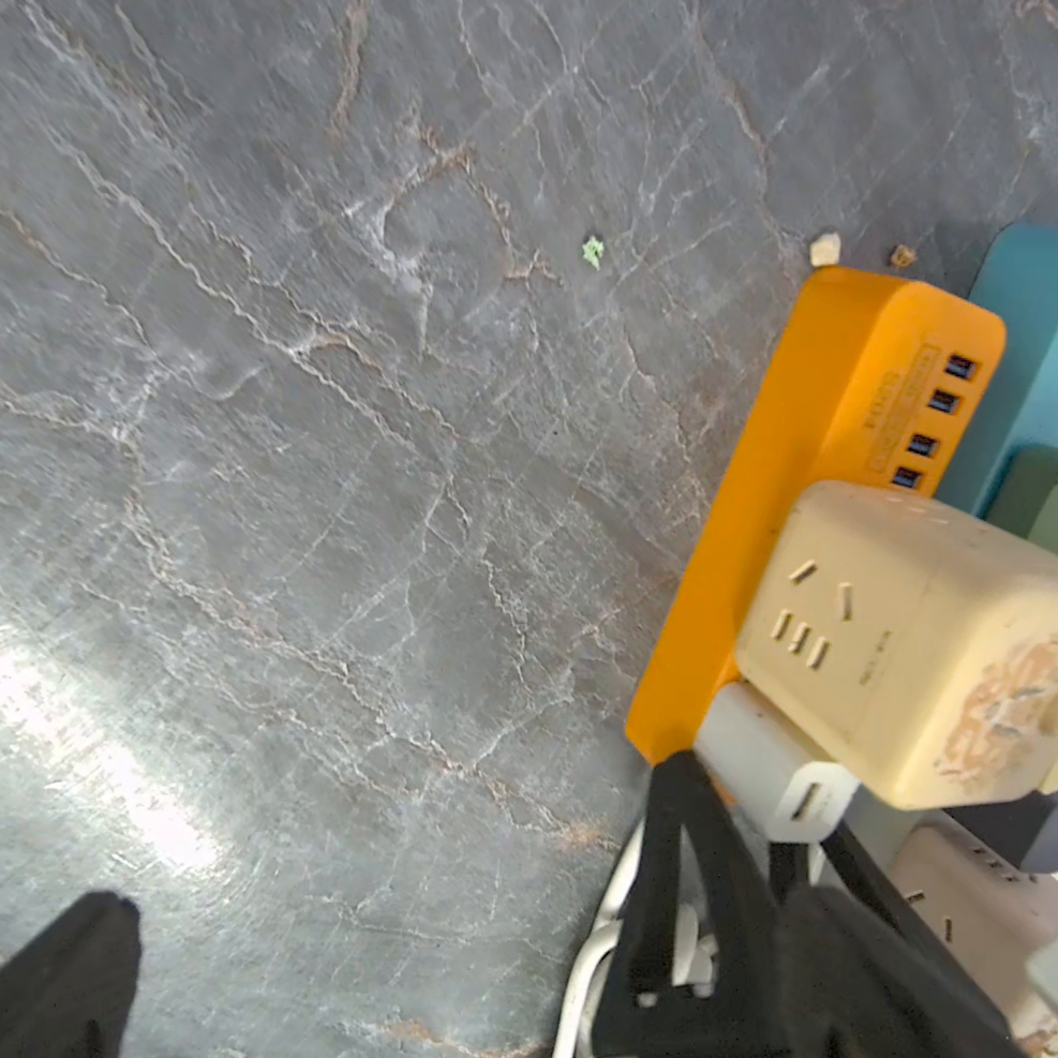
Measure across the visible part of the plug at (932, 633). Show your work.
True size ≈ 6.4 cm
Edge pixels: (865, 784), (983, 522)
Size in the image = √((983 − 865)² + (784 − 522)²) = 287 px
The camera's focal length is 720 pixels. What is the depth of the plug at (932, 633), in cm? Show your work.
Distance = focal length × true size / size in the image = 720 × 6.4 / 287 = 16.1 cm
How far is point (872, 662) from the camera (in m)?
0.17
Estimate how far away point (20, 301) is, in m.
0.15
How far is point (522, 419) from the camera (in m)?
0.20
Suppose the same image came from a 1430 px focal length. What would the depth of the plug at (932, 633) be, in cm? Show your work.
Distance = focal length × true size / size in the image = 1430 × 6.4 / 287 = 31.9 cm
